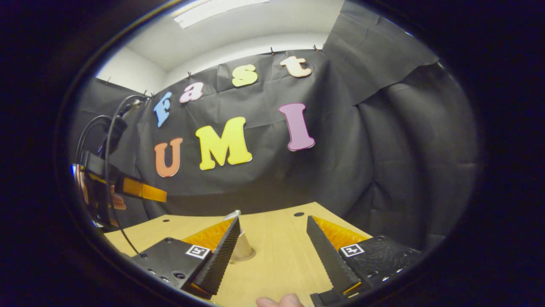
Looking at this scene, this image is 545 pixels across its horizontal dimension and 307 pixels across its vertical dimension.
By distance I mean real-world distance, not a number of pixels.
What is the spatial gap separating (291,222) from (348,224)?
243 millimetres

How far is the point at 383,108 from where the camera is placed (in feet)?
1.66

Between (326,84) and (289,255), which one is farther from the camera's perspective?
(326,84)

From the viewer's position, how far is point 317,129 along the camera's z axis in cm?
72.9

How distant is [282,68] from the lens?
836 mm

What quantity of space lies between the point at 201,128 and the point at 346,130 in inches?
36.59

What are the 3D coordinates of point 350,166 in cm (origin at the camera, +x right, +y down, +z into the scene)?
(42.9, 5.6, 67.9)

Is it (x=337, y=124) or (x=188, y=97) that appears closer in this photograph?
(x=337, y=124)

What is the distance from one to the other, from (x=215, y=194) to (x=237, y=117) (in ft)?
1.82

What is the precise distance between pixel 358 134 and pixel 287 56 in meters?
0.92

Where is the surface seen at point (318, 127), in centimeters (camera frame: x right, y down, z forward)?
(25.5, -19.5, 73.1)

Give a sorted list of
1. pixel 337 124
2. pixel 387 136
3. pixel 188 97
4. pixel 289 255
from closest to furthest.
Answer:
1. pixel 289 255
2. pixel 387 136
3. pixel 337 124
4. pixel 188 97

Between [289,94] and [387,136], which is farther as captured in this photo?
[289,94]

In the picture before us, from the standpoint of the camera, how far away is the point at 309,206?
67.5 centimetres

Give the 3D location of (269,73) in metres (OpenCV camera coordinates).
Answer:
(-0.030, -0.711, 0.843)

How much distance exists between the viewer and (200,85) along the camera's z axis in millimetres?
892

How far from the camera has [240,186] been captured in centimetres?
73.4

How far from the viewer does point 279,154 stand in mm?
721

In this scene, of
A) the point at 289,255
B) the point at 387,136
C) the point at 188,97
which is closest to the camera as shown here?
the point at 289,255

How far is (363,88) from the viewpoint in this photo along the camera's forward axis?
1.926 feet

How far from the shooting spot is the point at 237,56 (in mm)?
932

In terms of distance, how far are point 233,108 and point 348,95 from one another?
768 millimetres

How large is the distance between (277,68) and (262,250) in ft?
4.00
